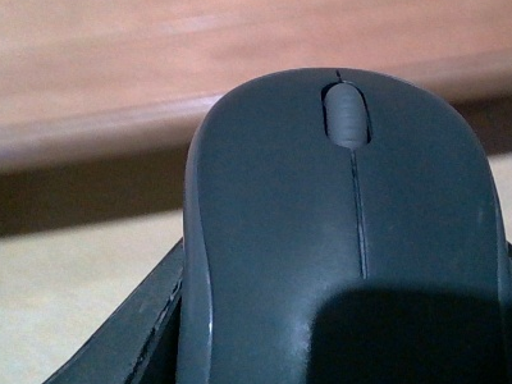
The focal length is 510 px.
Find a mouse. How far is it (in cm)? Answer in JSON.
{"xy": [348, 279], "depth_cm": 7.3}
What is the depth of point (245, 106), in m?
0.093
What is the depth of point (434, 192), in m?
0.084
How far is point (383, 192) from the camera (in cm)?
8.1
